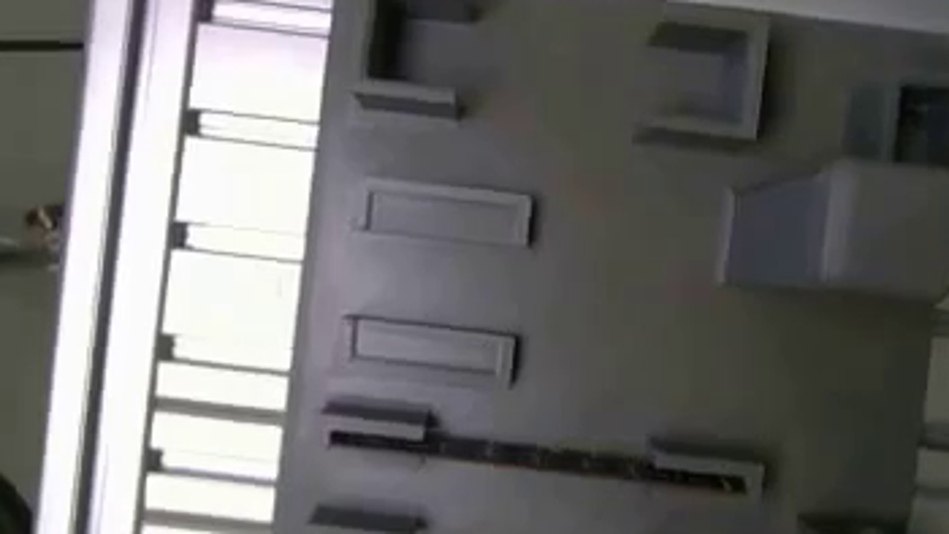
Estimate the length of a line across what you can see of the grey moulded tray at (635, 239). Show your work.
True span ≈ 21.4 cm
Edge pixels: (308, 265), (927, 340)
Apparent span = √((927 - 308)² + (340 - 265)²) = 624 px
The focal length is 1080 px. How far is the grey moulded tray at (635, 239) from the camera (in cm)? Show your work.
Distance from the camera = focal length · true span / apparent span = 1080 · 21.4 / 624 = 37.0 cm
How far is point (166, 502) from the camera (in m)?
0.374
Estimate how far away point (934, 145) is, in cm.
34.6
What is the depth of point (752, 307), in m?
0.366
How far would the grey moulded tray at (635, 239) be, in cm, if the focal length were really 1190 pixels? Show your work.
Distance from the camera = focal length · true span / apparent span = 1190 · 21.4 / 624 = 40.8 cm
